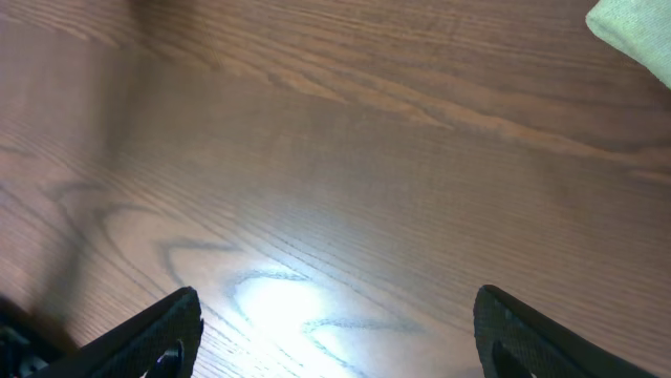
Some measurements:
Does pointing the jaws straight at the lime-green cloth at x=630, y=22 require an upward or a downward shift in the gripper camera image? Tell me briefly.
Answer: Go up.
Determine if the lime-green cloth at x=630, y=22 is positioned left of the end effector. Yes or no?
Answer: no
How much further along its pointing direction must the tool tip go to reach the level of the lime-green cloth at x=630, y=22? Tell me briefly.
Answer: Roughly 0.221 m ahead of the tips.
